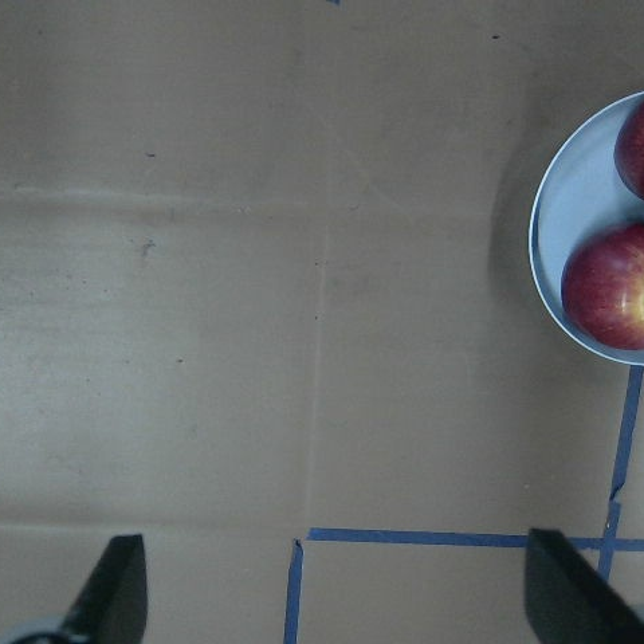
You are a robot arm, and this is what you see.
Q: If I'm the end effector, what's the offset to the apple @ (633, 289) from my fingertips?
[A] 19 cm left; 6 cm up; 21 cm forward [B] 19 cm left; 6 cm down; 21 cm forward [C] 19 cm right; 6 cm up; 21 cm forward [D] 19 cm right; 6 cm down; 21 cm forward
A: [C] 19 cm right; 6 cm up; 21 cm forward
